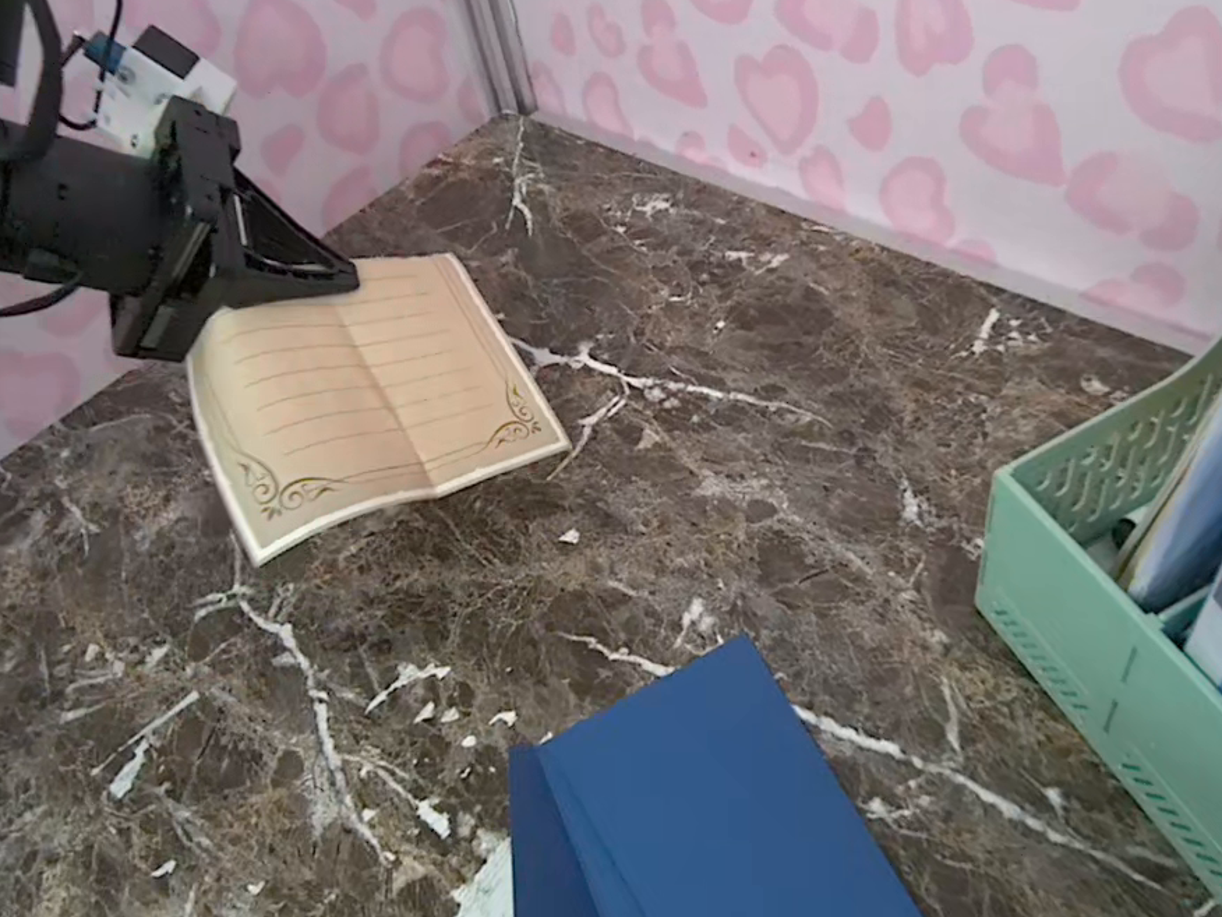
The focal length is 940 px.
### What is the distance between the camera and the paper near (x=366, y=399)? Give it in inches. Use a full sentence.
The paper near (x=366, y=399) is at a depth of 17.2 inches.

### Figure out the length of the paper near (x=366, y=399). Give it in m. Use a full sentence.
The overall length of the paper near (x=366, y=399) works out to 0.153 meters.

